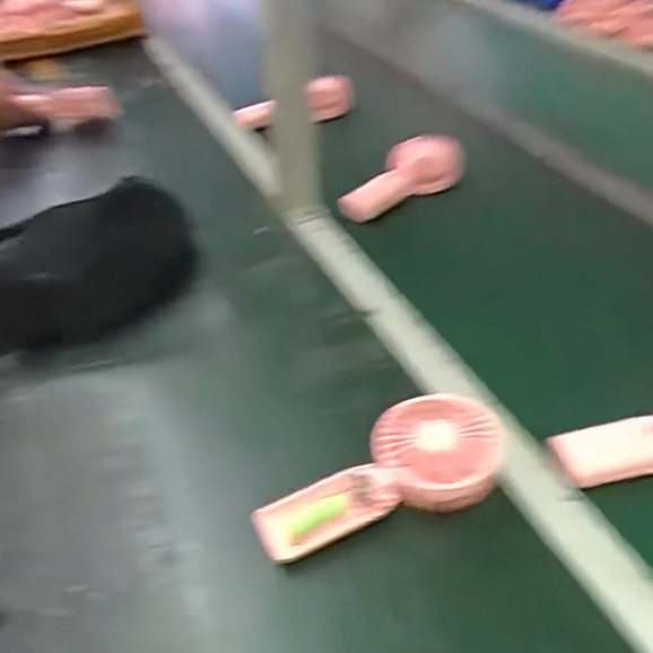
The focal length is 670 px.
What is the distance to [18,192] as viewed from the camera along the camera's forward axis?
3.266 ft

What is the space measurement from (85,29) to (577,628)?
52.43 inches

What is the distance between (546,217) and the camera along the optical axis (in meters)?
0.95

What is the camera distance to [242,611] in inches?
17.63

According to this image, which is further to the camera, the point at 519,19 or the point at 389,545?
the point at 519,19

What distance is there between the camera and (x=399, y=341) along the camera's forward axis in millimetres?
642

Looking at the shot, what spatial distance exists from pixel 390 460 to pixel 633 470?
0.20 m

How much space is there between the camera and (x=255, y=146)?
1.02 meters

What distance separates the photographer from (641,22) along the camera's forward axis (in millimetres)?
1277

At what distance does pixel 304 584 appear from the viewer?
1.516ft

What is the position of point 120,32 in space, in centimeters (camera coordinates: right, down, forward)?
(-40.1, -57.2, 129.7)

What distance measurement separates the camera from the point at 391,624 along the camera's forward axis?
436mm

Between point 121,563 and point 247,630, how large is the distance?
0.10 m

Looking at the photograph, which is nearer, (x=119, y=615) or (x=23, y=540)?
(x=119, y=615)

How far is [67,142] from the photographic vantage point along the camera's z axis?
99.6 centimetres

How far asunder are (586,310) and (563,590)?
648mm

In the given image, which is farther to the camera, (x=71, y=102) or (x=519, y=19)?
(x=519, y=19)

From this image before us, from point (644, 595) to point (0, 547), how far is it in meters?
0.46

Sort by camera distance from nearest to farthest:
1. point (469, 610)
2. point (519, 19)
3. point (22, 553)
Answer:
1. point (469, 610)
2. point (22, 553)
3. point (519, 19)

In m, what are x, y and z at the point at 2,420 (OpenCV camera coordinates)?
(-0.285, 0.083, 0.587)

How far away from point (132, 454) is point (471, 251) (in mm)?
572

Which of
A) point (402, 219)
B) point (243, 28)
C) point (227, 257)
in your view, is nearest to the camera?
point (227, 257)

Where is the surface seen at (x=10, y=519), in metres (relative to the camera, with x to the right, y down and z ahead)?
(-0.245, 0.150, 0.519)
